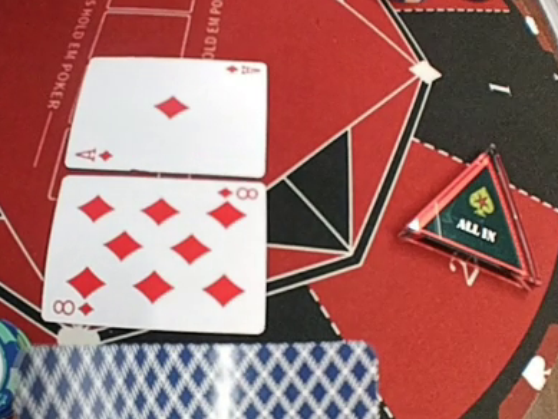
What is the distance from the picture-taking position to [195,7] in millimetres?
234

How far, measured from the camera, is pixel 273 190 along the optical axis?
0.647ft

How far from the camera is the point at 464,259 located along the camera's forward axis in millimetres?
196

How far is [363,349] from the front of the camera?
2.80 inches

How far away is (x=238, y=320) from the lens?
0.567 ft

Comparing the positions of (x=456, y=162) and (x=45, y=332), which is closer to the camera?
(x=45, y=332)

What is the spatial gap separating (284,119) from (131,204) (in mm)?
76

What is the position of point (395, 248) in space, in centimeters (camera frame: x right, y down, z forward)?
(4.8, 1.6, 19.4)

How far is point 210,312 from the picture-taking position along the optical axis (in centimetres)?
17.3

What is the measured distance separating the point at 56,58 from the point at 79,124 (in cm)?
4.5

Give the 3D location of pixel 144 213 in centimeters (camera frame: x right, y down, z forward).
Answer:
(-5.3, 0.1, 18.4)

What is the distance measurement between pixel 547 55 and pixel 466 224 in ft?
0.487

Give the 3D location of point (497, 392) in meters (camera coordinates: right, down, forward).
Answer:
(0.091, 0.073, 0.175)

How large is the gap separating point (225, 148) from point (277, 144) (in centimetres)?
2.2

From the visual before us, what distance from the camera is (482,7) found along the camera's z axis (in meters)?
0.268

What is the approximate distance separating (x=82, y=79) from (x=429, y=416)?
0.210 metres

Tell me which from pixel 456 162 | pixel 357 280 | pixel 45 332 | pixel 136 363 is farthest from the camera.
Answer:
pixel 456 162

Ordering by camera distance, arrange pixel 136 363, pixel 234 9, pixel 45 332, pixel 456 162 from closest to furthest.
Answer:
pixel 136 363 < pixel 45 332 < pixel 456 162 < pixel 234 9

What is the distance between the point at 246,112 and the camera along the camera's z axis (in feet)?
0.688

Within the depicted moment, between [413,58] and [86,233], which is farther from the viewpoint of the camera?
[413,58]

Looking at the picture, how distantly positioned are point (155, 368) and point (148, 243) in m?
0.124

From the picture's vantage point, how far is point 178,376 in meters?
0.061

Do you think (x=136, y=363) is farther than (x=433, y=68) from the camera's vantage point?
No
